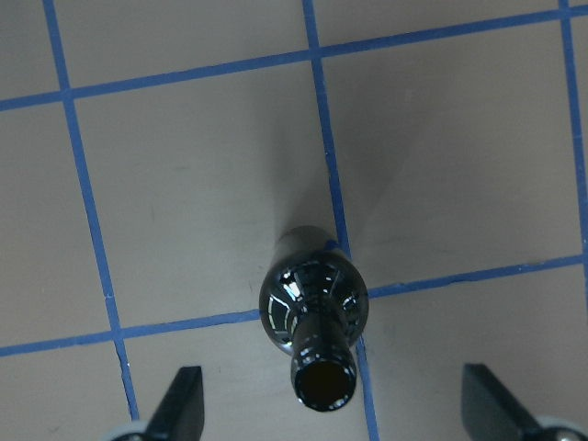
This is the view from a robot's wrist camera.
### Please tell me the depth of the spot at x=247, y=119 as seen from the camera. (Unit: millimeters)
409

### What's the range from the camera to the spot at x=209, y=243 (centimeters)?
42

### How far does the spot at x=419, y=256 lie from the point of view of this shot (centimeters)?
43

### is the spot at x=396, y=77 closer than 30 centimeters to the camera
No

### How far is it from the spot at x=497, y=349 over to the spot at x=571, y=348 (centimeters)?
8

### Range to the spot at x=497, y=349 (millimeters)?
439

